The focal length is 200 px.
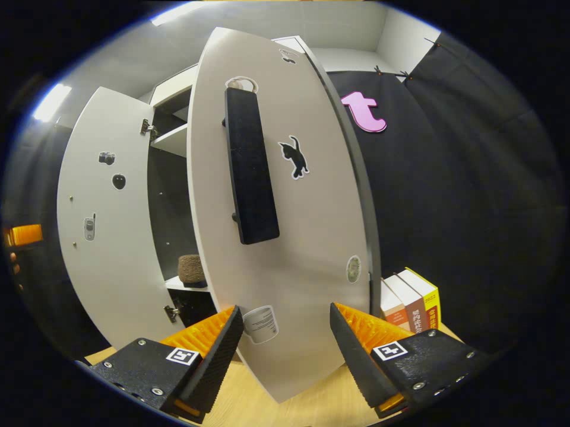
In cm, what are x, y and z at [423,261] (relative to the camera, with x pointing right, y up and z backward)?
(61.9, -23.6, -65.8)

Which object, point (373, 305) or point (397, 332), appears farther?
point (373, 305)

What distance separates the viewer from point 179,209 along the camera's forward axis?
0.549 meters

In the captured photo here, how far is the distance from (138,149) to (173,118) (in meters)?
0.241

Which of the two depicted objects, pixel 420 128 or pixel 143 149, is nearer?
pixel 143 149

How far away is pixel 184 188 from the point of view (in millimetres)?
595

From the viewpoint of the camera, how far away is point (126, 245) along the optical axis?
0.316 metres

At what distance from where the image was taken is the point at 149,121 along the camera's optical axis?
404 mm

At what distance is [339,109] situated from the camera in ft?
1.031

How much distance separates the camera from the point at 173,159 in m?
0.540

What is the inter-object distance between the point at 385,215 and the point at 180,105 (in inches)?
36.05

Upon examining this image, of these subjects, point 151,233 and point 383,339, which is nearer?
point 383,339

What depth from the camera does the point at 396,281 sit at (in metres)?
0.402

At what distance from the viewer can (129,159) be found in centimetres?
34.5

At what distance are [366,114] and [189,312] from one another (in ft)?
3.827

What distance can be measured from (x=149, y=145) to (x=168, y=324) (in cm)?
58.4

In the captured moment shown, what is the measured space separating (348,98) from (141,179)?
979mm

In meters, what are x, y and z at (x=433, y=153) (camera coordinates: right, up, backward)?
(0.719, 0.336, -0.662)

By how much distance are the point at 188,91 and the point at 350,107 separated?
2.402 feet

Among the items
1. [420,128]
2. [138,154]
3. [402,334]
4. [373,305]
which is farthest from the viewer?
[420,128]

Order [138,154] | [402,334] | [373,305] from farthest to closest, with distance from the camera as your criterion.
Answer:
1. [138,154]
2. [373,305]
3. [402,334]

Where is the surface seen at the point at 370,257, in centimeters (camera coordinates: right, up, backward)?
(15.4, -8.9, -30.9)

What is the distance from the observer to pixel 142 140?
38.4 centimetres
